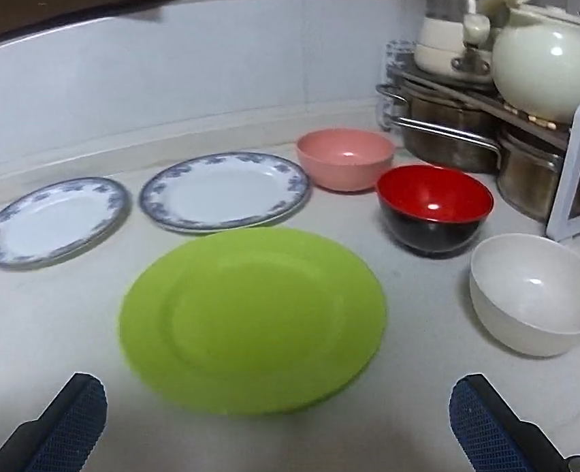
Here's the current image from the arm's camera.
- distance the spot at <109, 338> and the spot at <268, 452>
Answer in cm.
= 17.2
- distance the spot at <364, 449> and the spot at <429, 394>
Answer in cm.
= 6.6
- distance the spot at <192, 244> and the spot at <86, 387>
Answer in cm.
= 31.8
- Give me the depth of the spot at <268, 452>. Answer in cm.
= 24.1
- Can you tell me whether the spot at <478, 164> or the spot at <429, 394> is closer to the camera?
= spot at <429, 394>
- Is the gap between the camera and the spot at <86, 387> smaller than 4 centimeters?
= no
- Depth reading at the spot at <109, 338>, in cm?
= 32.7
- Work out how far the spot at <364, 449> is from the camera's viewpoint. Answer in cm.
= 24.0
